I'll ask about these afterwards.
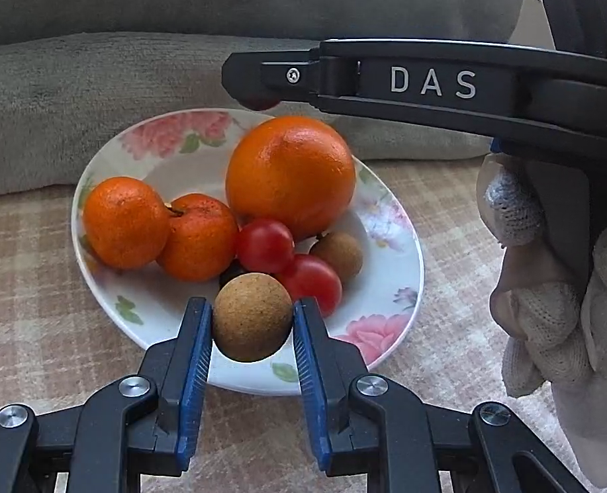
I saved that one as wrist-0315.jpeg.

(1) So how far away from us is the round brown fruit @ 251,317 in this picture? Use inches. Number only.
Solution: 4.5
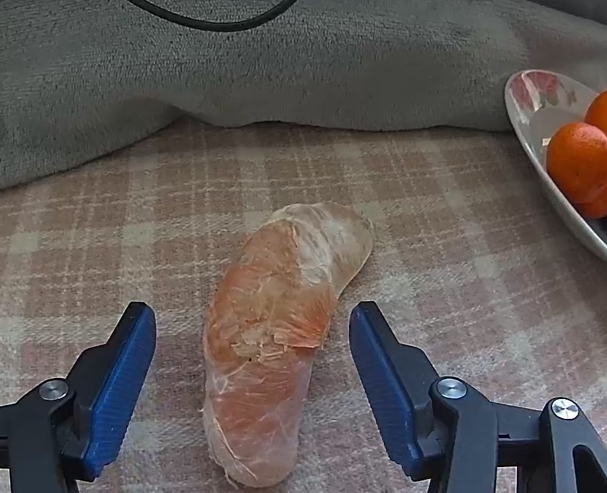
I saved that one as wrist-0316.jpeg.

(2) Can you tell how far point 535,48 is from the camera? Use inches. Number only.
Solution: 8.5
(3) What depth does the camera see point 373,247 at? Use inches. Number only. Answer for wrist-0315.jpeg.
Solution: 8.9
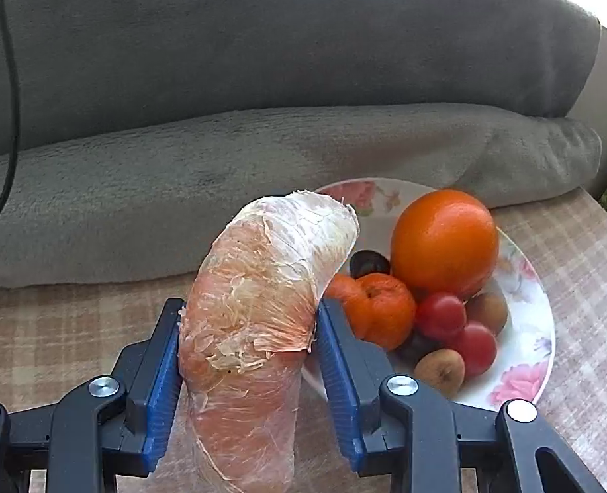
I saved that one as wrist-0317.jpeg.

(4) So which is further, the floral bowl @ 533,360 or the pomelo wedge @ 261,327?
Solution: floral bowl
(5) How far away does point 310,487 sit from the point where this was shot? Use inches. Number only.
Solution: 6.4
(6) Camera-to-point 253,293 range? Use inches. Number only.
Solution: 4.1
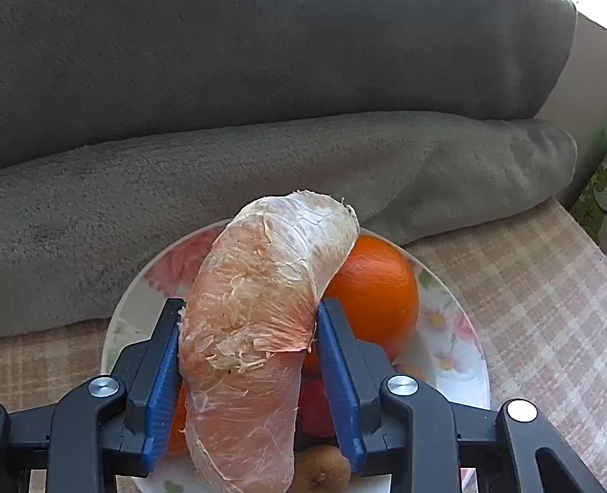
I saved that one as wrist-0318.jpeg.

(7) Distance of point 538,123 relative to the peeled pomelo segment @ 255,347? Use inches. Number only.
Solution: 14.5
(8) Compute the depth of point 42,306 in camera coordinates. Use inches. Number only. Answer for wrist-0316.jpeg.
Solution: 4.8
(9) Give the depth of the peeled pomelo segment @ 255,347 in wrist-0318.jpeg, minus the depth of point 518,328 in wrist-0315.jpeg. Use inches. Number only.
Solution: -0.9
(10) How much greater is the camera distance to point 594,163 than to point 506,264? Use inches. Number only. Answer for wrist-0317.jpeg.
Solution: 4.6
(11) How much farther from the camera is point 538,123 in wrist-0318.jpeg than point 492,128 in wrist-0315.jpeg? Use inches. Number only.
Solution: 10.5
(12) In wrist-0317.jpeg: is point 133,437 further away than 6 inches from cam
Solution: no
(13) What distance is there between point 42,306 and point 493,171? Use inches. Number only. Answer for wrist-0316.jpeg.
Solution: 8.9
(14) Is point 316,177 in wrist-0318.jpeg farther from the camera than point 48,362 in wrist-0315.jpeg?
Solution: yes
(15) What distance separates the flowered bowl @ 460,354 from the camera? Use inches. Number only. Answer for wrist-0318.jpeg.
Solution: 7.7
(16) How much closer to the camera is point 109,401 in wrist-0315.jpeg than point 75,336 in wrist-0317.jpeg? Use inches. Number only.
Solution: 4.4
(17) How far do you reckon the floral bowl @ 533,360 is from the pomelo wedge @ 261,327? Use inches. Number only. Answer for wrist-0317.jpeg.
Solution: 7.0
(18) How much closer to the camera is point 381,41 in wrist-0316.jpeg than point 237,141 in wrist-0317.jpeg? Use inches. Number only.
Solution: 1.8
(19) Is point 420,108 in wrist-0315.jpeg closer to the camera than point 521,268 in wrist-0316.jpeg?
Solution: yes
